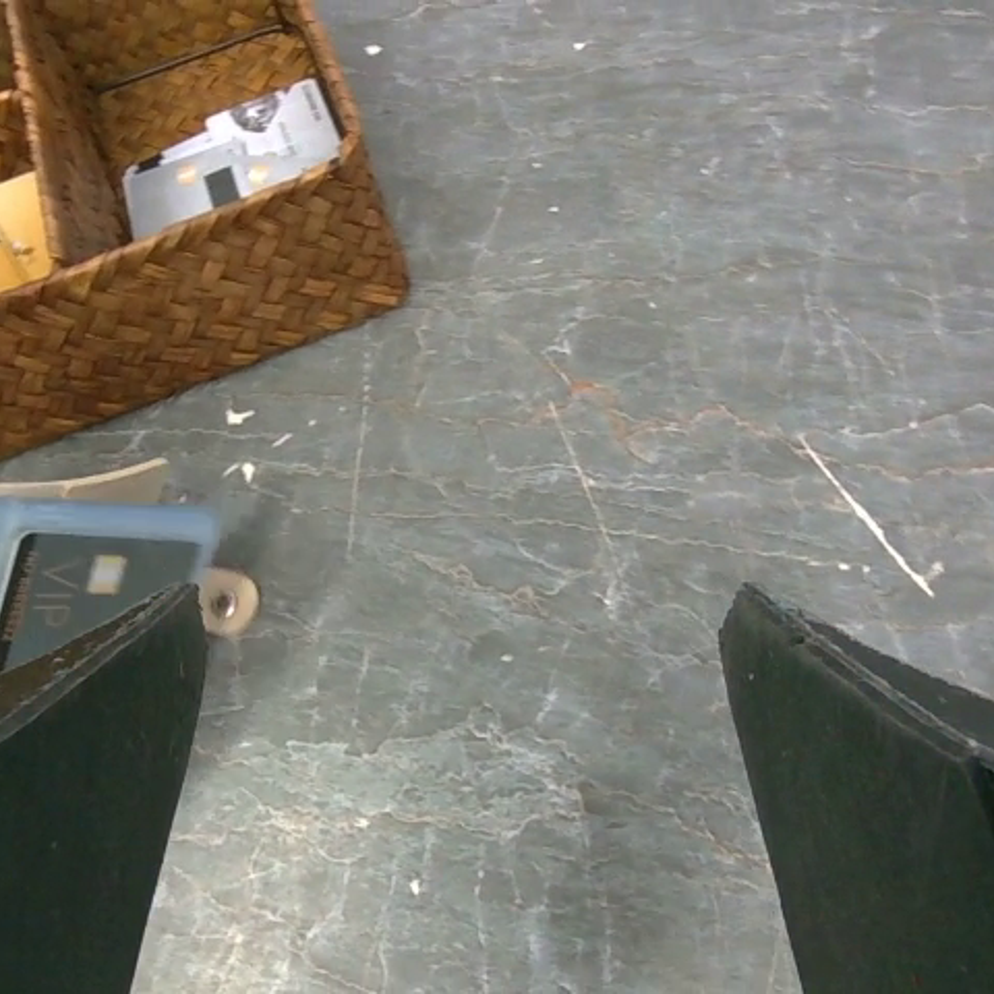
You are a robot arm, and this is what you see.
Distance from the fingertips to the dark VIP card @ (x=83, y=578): 12.9 cm.
